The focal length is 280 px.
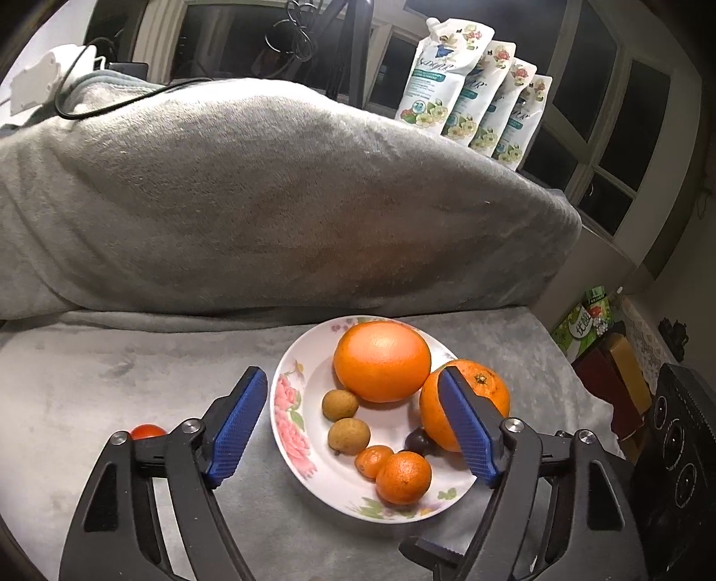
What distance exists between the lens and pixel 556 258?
35.1 cm

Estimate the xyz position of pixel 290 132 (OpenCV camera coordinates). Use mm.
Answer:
(-38, -100, 143)

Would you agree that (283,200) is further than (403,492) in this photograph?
Yes

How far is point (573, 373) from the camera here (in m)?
0.312

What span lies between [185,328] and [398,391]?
0.193 meters

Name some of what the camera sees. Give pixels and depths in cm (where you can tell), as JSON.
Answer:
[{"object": "grey blanket-covered cushion", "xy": [269, 201], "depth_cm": 16.3}, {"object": "white floral plate", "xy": [287, 402], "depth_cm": 17.7}, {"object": "cherry tomato", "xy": [148, 431]}]

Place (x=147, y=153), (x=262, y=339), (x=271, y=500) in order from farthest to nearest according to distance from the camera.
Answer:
(x=262, y=339)
(x=271, y=500)
(x=147, y=153)

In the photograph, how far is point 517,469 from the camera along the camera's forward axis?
0.052 m

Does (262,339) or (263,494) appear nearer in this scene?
(263,494)

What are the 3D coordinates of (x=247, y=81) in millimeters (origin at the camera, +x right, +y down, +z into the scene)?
(-73, -149, 136)

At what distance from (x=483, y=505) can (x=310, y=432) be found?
0.163 meters

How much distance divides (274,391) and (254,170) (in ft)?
0.471

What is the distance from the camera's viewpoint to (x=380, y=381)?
0.187 meters

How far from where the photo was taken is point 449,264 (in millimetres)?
280

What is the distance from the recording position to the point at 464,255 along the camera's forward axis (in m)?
0.278

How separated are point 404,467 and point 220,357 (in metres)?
0.168

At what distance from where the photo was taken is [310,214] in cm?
18.0

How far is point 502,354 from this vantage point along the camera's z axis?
1.019ft
